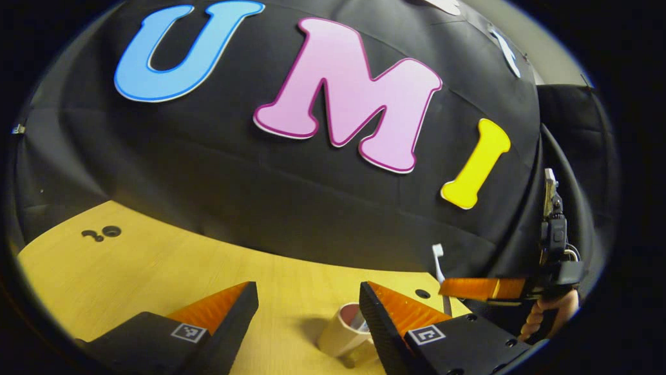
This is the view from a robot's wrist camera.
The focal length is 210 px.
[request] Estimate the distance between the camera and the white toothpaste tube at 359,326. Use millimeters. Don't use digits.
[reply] Two hundred twenty millimetres
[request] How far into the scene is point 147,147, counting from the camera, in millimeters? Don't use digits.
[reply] Three hundred eleven millimetres
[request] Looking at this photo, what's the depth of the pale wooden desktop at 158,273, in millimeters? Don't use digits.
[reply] Two hundred forty-two millimetres
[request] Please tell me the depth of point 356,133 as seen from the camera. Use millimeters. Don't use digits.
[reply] Four hundred one millimetres
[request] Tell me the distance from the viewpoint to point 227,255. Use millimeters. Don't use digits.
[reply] Four hundred five millimetres
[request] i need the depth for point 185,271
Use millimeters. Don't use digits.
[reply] Two hundred ninety millimetres
